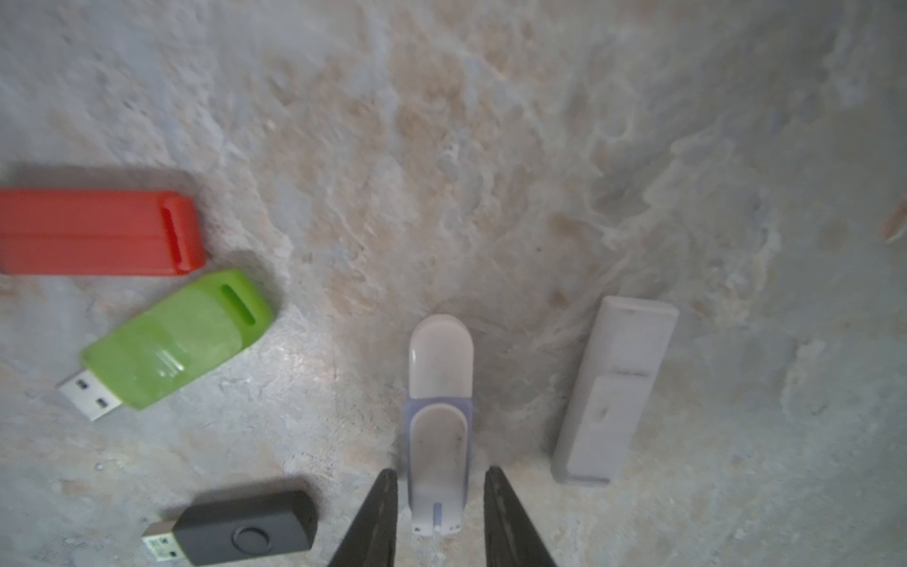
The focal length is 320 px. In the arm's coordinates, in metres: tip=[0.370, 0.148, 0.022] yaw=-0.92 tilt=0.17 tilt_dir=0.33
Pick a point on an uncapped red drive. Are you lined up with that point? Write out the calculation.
Uncapped red drive: pixel (98, 231)
Going straight down, the gripper lands at: (442, 482)
Gap right in the picture ≈ -0.074 m
Gap up in the picture ≈ 0.070 m
Picture right, in the arm's axes = (cos(yaw), sin(yaw)) = (cos(-0.92), sin(-0.92)) = (0.606, -0.796)
Picture up, in the arm's axes = (-sin(yaw), cos(yaw)) = (0.796, 0.606)
Move = gap right × picture right + gap up × picture up = -0.074 × (0.606, -0.796) + 0.070 × (0.796, 0.606) = (0.011, 0.101) m
Target = tip + move = (0.370, 0.148) + (0.011, 0.101) = (0.381, 0.249) m
Distance to move = √(0.011² + 0.101²) = 0.102 m
Lined up (within 0.02 m)? 0.102 ≥ 0.02, so no
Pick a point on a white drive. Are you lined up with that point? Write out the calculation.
White drive: pixel (439, 418)
Going straight down, the gripper lands at: (442, 482)
Gap right in the picture ≈ -0.001 m
Gap up in the picture ≈ 0.025 m
Picture right, in the arm's axes = (cos(yaw), sin(yaw)) = (cos(-0.92), sin(-0.92)) = (0.606, -0.796)
Picture up, in the arm's axes = (-sin(yaw), cos(yaw)) = (0.796, 0.606)
Move = gap right × picture right + gap up × picture up = -0.001 × (0.606, -0.796) + 0.025 × (0.796, 0.606) = (0.019, 0.016) m
Target = tip + move = (0.370, 0.148) + (0.019, 0.016) = (0.389, 0.164) m
Distance to move = √(0.019² + 0.016²) = 0.025 m
Lined up (within 0.02 m)? 0.025 ≥ 0.02, so no
